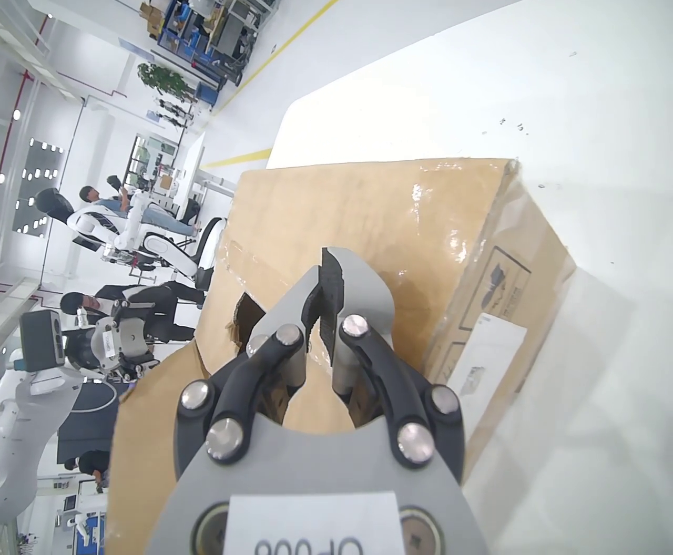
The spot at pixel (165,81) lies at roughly one hundred seventy-five inches from the camera.
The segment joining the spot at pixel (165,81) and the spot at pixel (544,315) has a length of two hundred fifty-one inches.
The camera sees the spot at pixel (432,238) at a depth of four inches.
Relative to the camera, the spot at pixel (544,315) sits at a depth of six inches.
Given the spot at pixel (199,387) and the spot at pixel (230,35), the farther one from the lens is the spot at pixel (230,35).
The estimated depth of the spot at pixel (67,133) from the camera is one hundred eighty-one inches.
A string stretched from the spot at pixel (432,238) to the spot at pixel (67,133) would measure two hundred ninety-two inches.
